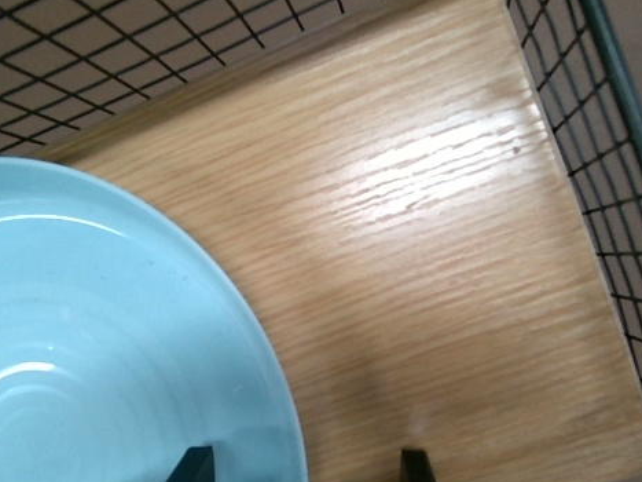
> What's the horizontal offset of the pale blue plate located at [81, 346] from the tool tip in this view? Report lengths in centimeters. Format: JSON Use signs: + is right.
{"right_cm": -7.3}
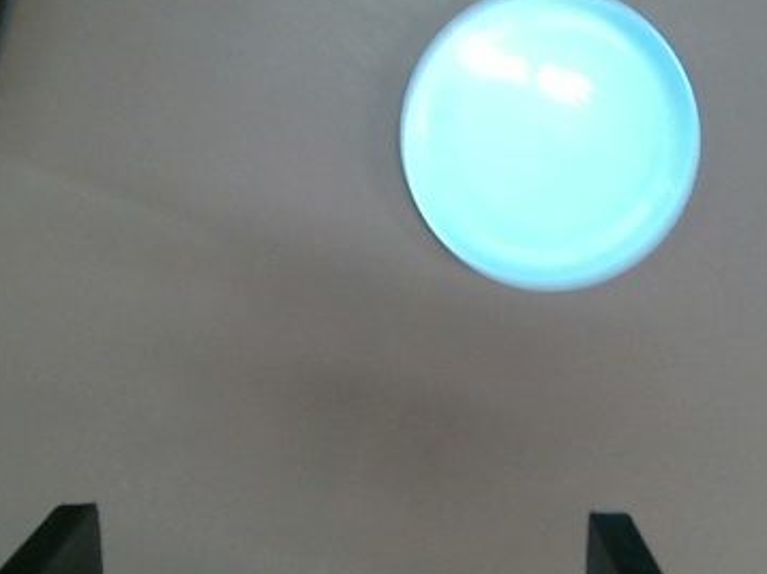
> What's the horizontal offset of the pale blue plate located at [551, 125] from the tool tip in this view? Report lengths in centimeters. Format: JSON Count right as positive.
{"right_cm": 10.7}
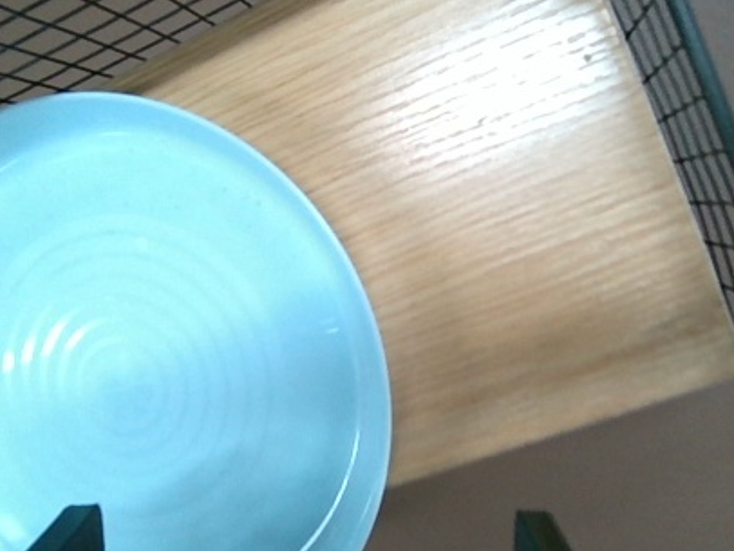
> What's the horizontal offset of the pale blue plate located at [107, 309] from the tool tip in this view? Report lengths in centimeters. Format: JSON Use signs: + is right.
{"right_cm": -7.3}
